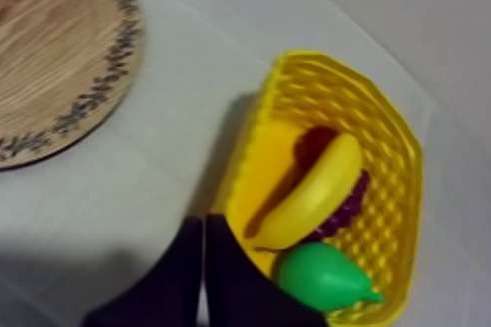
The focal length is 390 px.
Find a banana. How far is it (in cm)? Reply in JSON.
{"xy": [315, 198], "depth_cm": 30.0}
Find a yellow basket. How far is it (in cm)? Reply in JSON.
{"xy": [315, 93], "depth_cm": 36.2}
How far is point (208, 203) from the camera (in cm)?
34.1
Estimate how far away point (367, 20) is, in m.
0.534
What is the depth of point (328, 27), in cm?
50.8
